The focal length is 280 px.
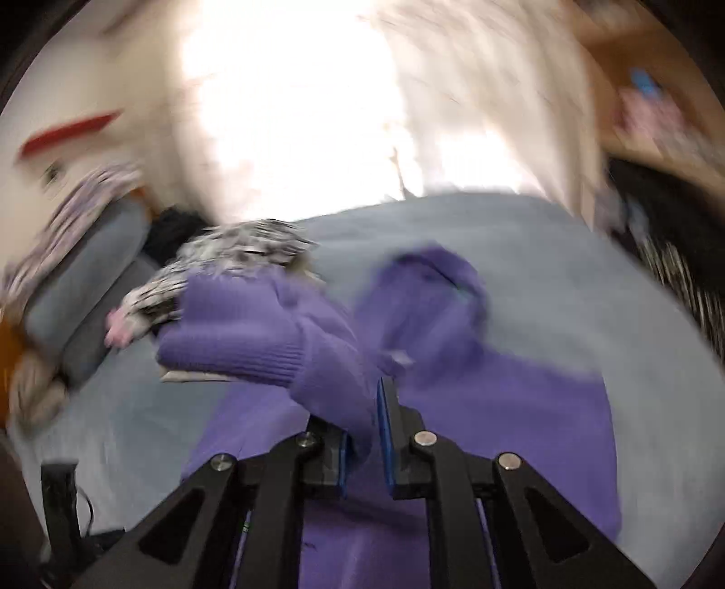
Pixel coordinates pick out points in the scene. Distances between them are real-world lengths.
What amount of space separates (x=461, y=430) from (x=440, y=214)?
68.3cm

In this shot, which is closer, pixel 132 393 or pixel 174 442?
pixel 174 442

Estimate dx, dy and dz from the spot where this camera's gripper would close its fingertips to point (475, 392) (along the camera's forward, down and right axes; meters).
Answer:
(0.166, 0.058, 0.129)

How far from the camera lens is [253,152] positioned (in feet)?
3.52

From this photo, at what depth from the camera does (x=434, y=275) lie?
487mm

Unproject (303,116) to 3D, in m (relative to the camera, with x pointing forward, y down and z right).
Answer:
(0.961, -0.845, -0.261)

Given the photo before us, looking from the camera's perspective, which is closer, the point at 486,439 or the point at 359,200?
the point at 486,439

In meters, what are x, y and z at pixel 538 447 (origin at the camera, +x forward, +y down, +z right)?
(0.211, 0.135, 0.174)

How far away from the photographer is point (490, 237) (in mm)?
601

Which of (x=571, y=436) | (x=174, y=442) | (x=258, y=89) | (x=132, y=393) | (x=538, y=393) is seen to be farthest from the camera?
(x=258, y=89)

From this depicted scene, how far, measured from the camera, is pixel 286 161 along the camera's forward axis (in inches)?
43.19

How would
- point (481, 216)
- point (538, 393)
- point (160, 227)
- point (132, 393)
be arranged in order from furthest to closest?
point (160, 227) > point (481, 216) > point (132, 393) > point (538, 393)

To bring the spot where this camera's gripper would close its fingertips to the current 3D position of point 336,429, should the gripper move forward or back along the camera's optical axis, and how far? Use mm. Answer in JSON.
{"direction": "back", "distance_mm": 49}

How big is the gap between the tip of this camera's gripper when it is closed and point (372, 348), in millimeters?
244

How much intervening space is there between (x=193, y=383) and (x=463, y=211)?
824 millimetres

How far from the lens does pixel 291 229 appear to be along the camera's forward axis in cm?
52.3

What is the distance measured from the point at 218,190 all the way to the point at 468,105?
123.2 cm

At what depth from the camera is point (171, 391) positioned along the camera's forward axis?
1.371ft

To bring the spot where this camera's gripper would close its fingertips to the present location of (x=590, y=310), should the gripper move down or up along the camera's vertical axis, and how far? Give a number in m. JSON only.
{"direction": "up", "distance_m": 0.039}

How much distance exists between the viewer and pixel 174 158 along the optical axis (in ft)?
3.48

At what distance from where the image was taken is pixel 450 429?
0.27 m

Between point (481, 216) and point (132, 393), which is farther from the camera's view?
point (481, 216)

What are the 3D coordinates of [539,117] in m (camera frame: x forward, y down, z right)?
(0.694, -0.737, 0.665)

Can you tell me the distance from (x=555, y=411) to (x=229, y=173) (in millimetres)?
1485

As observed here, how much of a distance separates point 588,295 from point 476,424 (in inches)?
12.81

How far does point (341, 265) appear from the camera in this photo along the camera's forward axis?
0.65 meters

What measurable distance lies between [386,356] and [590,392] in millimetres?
271
